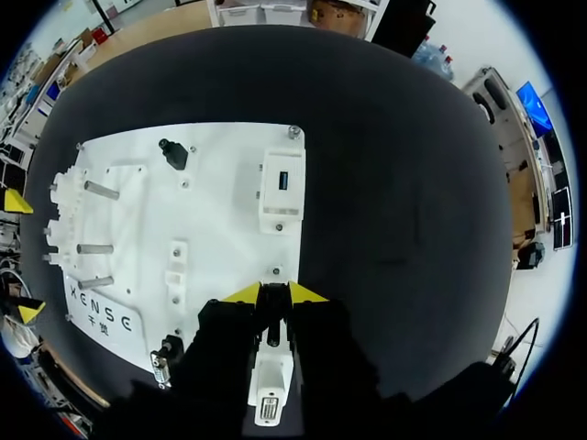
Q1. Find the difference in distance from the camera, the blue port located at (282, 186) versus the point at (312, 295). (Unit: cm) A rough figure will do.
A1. 3cm

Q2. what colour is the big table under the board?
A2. The table is black.

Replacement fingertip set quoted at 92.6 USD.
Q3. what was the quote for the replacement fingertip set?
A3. 92.6 USD

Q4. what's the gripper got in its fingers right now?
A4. A small black connector-like part

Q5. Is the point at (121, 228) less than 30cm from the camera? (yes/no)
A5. Yes

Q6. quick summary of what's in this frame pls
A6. A fisheye view from above a gripper with yellow-marked fingers shows a white board with metal pegs and connector fixtures on a dark round-edged table in a cluttered workspace.

